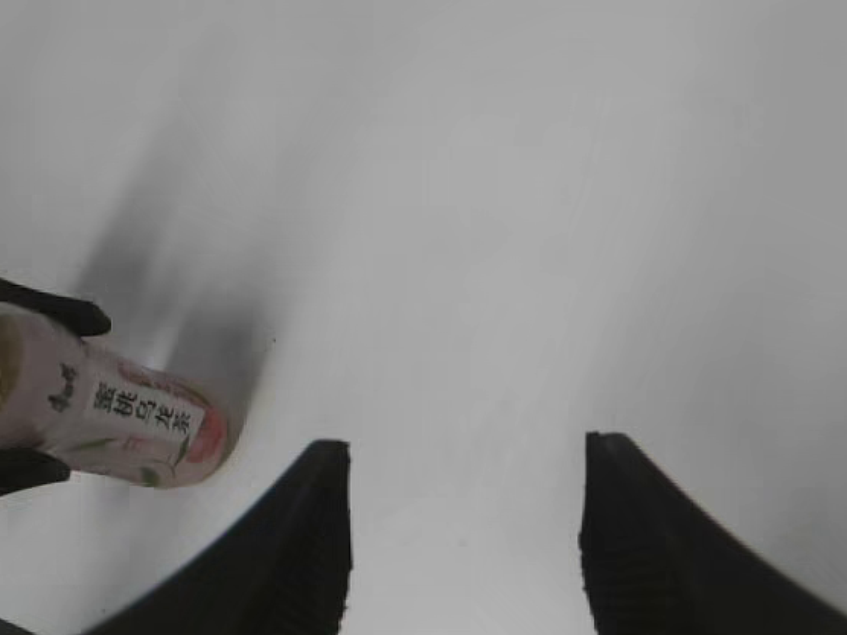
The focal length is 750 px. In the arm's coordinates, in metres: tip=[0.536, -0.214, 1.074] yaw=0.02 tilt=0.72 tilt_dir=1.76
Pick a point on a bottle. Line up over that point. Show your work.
Bottle: pixel (113, 418)
Spot straight below the gripper: (539, 535)
Error right in the picture ≈ -0.187 m
Error up in the picture ≈ 0.053 m
Picture right, in the arm's axes = (cos(yaw), sin(yaw)) = (cos(0.02), sin(0.02)) = (1.000, 0.020)
Picture up, in the arm's axes = (-sin(yaw), cos(yaw)) = (-0.020, 1.000)
Move = error right · picture right + error up · picture up = -0.187 · (1.000, 0.020) + 0.053 · (-0.020, 1.000) = (-0.188, 0.049) m
Goal = tip + move = (0.536, -0.214) + (-0.188, 0.049) = (0.348, -0.165) m
Length of the move = √((-0.188)² + 0.049²) = 0.194 m
Lined up already (within 0.02 m)? 0.194 ≥ 0.02, so no
